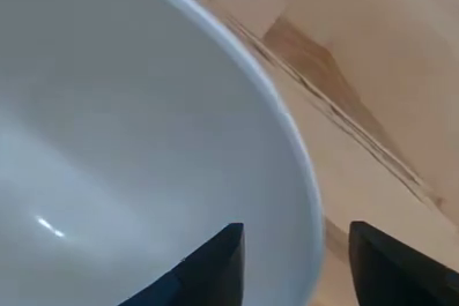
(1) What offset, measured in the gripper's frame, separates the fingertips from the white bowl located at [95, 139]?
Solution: left by 8.1 centimetres, up by 1.5 centimetres, forward by 5.4 centimetres
